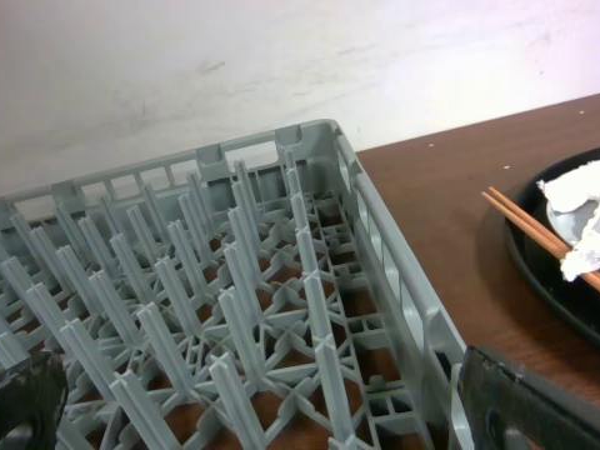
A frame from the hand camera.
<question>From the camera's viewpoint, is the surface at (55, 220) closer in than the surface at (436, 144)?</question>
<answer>Yep.</answer>
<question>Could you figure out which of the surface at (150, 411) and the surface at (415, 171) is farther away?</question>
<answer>The surface at (415, 171).</answer>
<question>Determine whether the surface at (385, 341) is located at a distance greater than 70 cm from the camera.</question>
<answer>Nope.</answer>
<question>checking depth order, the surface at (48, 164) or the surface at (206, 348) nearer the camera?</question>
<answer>The surface at (206, 348).</answer>
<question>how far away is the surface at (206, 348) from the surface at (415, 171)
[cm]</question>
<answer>35.1 cm.</answer>
